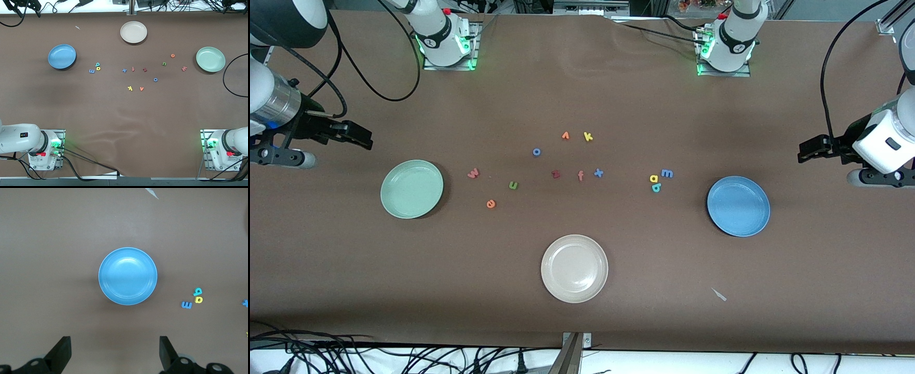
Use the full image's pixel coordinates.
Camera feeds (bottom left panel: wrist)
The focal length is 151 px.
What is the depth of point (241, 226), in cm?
49.6
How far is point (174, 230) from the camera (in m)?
0.498
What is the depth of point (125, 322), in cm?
56.4
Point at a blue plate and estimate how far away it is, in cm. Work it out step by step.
Pixel: (128, 276)
Edges: (98, 276), (157, 276)
Size in the image = 157 - 98 = 59 px
Actual size: about 19.8 cm
Depth = focal length * actual size / size in the image = 151 * 19.8 / 59 = 50.7 cm
